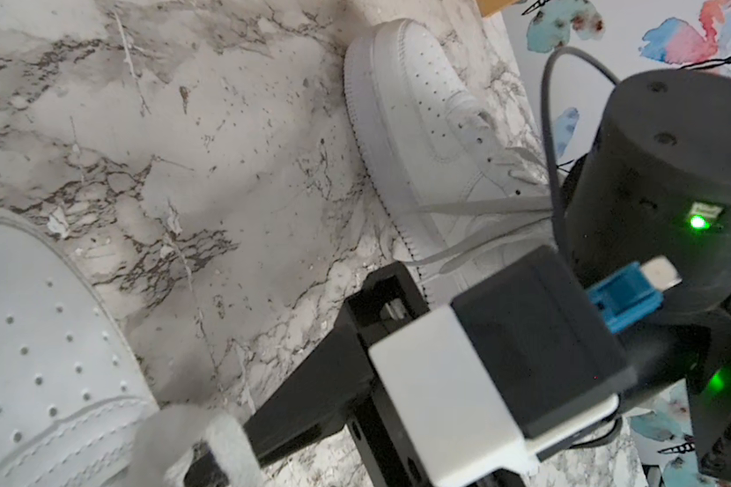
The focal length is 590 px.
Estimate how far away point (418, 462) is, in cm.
16.1
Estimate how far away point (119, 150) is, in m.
0.256
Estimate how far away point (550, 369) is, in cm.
14.9
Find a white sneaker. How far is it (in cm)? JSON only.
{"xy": [461, 189], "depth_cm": 37.5}
